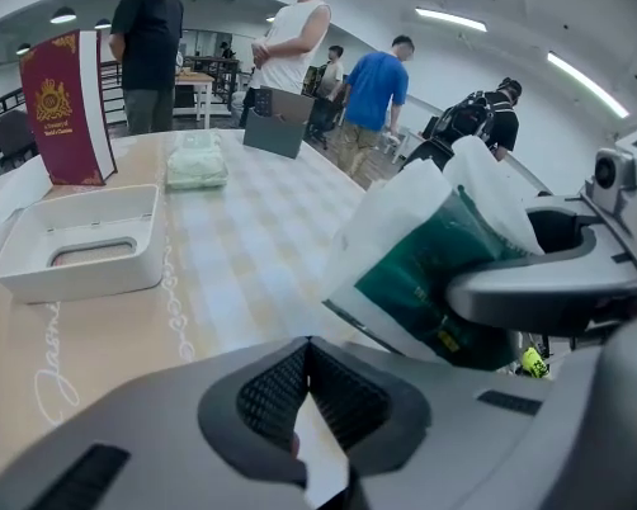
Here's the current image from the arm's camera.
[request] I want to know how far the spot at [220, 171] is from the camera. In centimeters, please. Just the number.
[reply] 29.4
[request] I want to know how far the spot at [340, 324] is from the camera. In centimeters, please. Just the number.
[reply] 22.6
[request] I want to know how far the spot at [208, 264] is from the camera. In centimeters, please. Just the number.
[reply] 22.0
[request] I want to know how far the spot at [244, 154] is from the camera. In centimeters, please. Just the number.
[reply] 43.7
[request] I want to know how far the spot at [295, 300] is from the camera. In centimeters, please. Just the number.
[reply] 23.0
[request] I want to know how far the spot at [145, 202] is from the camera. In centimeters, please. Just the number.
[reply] 19.9
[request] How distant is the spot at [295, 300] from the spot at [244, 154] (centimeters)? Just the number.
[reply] 41.1
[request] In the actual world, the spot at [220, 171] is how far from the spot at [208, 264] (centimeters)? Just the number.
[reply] 17.8
